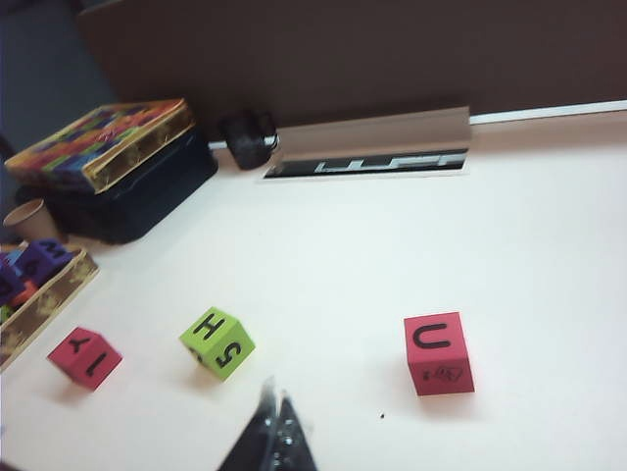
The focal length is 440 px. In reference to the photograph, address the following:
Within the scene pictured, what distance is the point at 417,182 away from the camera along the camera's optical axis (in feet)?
2.232

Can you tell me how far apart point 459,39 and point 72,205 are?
0.712 metres

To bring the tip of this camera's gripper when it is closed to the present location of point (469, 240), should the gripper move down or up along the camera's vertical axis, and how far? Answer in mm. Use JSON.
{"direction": "up", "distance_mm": 29}

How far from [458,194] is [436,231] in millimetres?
81

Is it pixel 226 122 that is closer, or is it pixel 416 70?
pixel 416 70

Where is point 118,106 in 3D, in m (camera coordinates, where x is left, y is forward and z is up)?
(0.471, 1.049, 0.298)

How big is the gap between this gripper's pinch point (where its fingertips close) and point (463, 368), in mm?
318

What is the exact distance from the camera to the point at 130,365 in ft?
1.833

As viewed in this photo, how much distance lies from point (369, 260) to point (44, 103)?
215.7 cm

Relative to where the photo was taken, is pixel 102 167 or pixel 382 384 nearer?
pixel 382 384

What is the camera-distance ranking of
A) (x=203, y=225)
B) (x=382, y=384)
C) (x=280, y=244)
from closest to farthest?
(x=382, y=384)
(x=280, y=244)
(x=203, y=225)

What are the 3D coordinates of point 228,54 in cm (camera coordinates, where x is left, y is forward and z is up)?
(17.0, 84.3, 33.8)

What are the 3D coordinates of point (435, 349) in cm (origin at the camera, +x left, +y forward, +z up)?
(-9.9, 38.1, -9.9)

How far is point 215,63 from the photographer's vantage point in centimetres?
86.8

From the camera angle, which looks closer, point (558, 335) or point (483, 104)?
point (558, 335)

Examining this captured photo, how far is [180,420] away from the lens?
0.469 metres

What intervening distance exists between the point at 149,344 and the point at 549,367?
0.460 meters

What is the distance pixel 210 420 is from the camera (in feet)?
1.502

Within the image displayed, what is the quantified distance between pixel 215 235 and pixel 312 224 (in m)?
0.175

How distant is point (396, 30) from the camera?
0.695 meters

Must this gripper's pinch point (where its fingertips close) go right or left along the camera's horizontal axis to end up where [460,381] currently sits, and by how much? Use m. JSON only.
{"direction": "right", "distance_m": 0.132}

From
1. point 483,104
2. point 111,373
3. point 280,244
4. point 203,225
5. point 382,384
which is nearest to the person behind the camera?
point 382,384

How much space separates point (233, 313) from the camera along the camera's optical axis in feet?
1.890

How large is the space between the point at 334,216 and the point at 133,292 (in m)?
0.329

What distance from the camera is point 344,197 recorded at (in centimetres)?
71.2

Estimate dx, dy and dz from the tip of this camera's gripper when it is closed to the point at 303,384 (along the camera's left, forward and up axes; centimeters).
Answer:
(0.7, 36.2, -11.7)

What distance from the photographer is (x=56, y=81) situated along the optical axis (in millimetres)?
2163
